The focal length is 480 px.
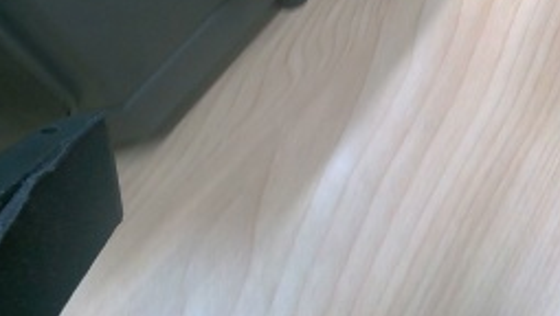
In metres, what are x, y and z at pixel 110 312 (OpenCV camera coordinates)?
(-0.071, 0.065, 0.211)

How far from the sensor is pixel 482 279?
181 millimetres

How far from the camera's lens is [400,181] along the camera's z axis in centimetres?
20.4

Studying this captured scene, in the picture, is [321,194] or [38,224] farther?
[321,194]

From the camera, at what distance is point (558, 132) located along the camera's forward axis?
0.640ft

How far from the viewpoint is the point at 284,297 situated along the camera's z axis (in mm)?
197

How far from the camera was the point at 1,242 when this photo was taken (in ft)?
0.21

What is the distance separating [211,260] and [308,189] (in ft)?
0.17

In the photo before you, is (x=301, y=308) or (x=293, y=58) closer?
(x=301, y=308)

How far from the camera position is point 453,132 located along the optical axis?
0.21 m

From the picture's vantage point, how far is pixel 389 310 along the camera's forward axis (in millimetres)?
185

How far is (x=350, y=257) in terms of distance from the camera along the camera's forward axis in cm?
19.7

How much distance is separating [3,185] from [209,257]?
0.15 meters

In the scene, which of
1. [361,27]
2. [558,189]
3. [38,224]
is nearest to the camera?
[38,224]

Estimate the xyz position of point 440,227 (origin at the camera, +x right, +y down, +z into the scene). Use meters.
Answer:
(0.065, 0.028, 0.192)

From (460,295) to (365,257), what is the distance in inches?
1.51

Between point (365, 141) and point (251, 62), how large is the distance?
0.08 meters

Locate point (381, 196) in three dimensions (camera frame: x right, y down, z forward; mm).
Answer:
(43, 16, 203)

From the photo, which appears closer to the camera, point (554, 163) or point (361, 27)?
point (554, 163)

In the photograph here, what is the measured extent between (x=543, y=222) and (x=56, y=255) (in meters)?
0.18

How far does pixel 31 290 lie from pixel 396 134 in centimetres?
16.9

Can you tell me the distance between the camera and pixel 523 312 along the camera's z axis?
6.84 inches

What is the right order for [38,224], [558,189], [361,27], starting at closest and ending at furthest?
1. [38,224]
2. [558,189]
3. [361,27]
